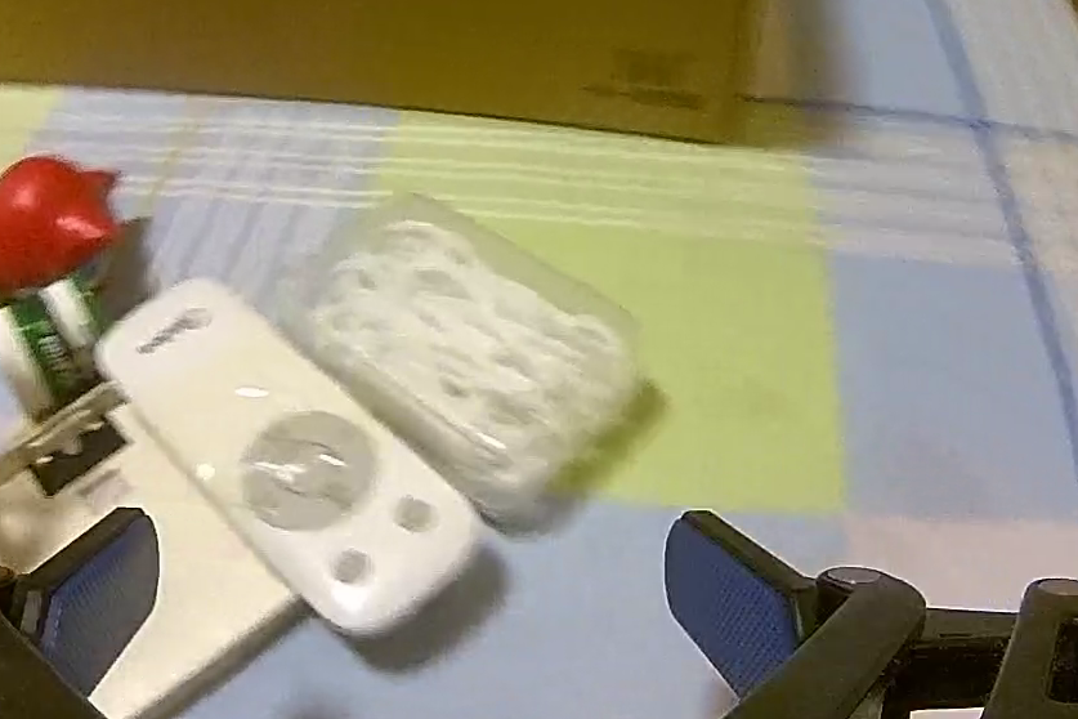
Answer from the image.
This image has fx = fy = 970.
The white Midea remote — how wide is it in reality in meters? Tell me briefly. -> The white Midea remote is approximately 0.040 metres in width.
